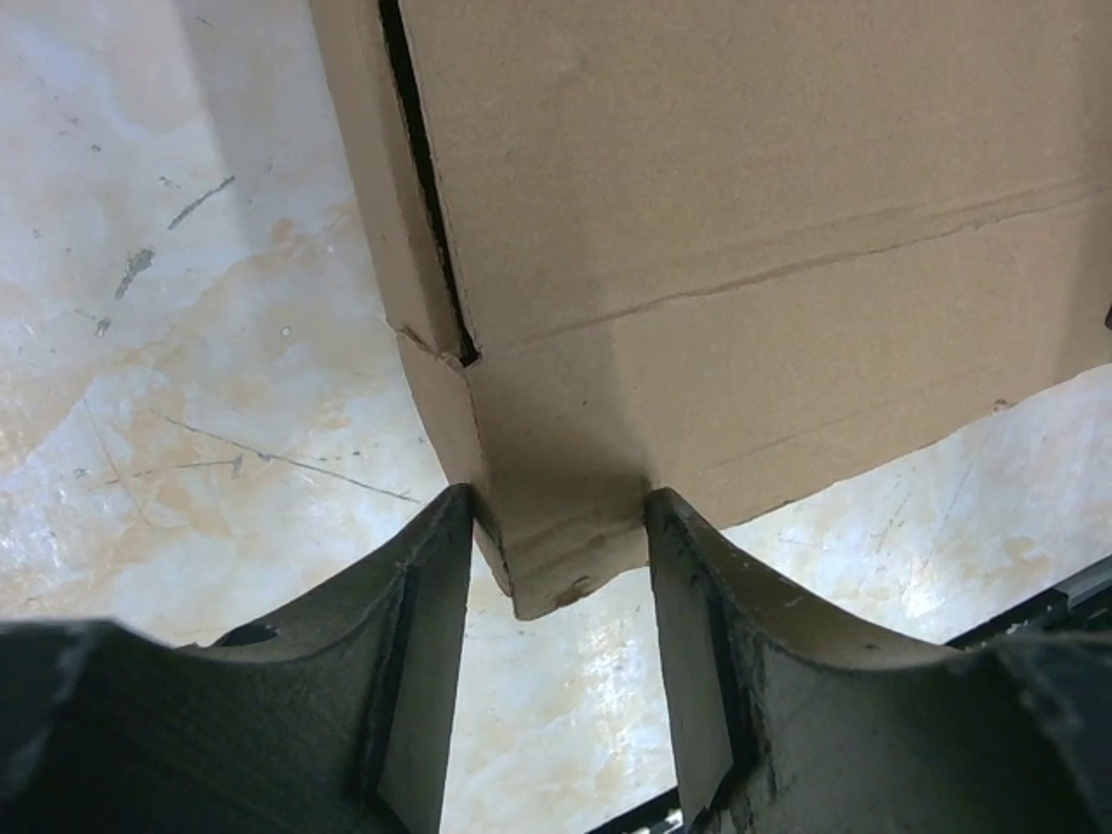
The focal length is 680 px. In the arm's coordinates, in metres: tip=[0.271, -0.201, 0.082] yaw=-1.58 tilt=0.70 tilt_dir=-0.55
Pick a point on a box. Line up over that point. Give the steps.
Box: at (720, 251)
Where the gripper would land: (569, 505)
Offset right in the picture ≈ 0.028 m
Offset up in the picture ≈ 0.054 m
Picture right, in the arm's axes = (cos(yaw), sin(yaw)) = (cos(-1.58), sin(-1.58)) = (-0.009, -1.000)
Picture up, in the arm's axes = (-sin(yaw), cos(yaw)) = (1.000, -0.009)
Move = offset right * picture right + offset up * picture up = 0.028 * (-0.009, -1.000) + 0.054 * (1.000, -0.009) = (0.054, -0.028) m
Target = tip + move = (0.271, -0.201) + (0.054, -0.028) = (0.325, -0.229) m
Distance to move = sqrt(0.054^2 + (-0.028)^2) = 0.061 m
Lined up to begin with (within 0.02 m)? 0.061 >= 0.02, so no
